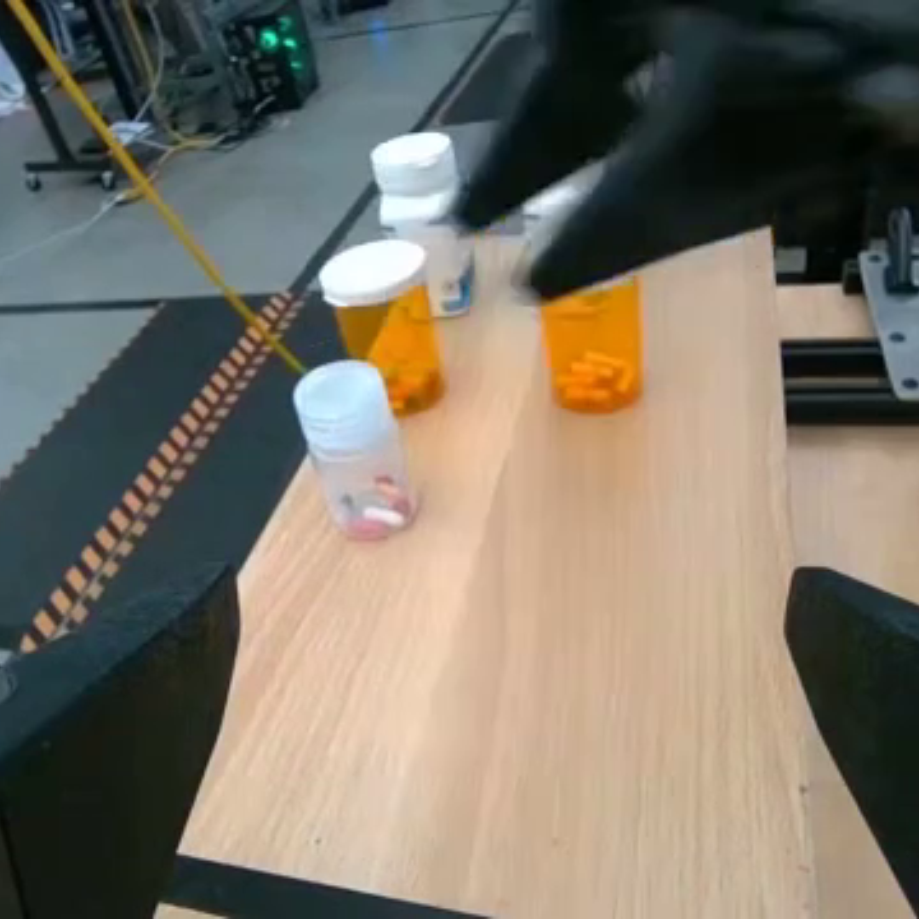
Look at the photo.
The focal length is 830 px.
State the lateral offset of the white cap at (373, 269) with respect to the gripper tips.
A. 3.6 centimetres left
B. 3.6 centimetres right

A

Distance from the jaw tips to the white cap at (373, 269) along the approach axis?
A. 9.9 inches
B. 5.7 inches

A

